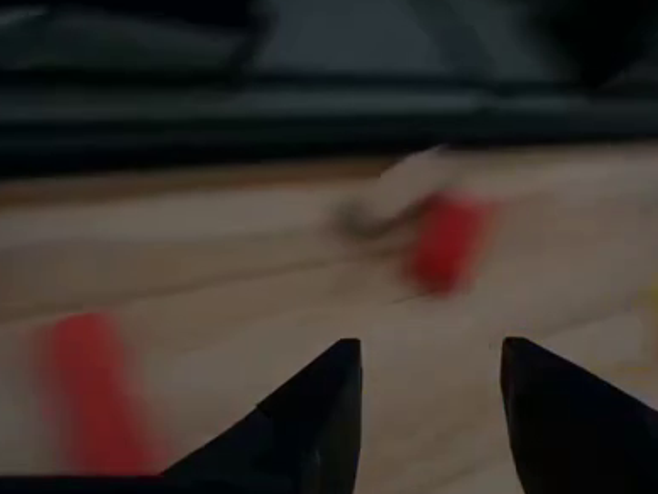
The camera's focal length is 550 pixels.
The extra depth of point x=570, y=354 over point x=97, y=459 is nine centimetres.
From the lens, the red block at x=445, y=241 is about twenty-eight centimetres away.
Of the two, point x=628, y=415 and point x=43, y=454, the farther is point x=43, y=454.
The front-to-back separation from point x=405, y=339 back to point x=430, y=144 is eight centimetres.
